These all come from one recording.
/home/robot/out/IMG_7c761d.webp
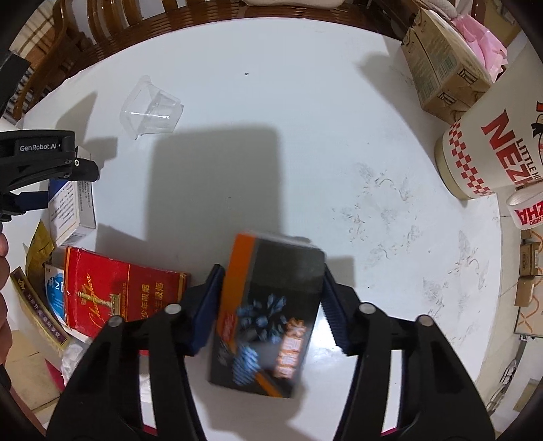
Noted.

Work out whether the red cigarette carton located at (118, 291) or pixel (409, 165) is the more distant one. Pixel (409, 165).
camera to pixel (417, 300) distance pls 116 mm.
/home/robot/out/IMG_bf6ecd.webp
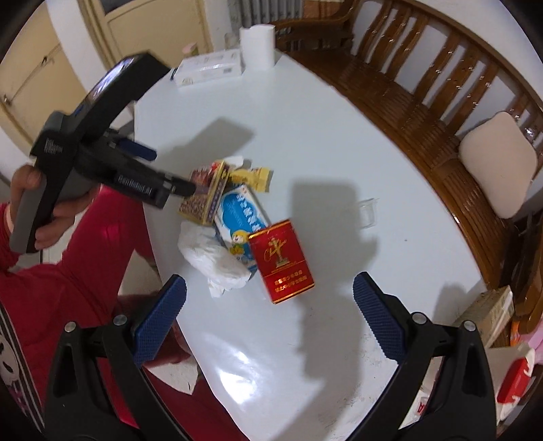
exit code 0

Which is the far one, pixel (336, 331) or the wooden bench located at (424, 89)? The wooden bench located at (424, 89).
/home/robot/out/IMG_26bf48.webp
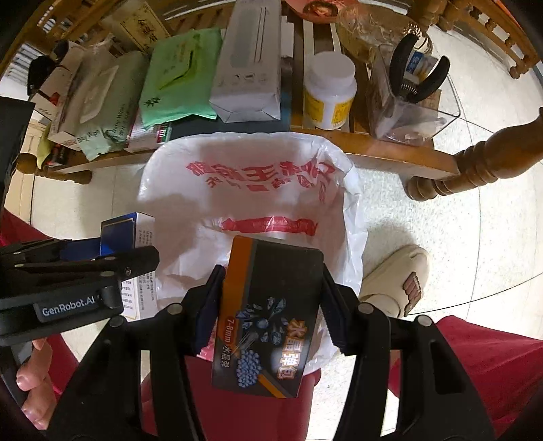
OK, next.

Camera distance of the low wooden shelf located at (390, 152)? 207 mm.
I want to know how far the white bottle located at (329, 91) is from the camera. 148 mm.
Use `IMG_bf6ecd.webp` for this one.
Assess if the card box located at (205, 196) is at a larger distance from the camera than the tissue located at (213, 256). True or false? True.
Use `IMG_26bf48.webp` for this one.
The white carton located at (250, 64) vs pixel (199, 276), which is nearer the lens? The white carton located at (250, 64).
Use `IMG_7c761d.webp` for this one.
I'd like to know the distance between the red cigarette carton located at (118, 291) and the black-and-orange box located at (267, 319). 89 mm.
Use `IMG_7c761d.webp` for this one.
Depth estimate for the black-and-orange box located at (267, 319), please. 92 mm.
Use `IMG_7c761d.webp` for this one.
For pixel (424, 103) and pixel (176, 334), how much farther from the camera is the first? 75 mm.
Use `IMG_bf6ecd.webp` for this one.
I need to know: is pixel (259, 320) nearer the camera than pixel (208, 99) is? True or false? True.
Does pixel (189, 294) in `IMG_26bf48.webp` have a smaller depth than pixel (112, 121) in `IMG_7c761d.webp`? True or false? True.
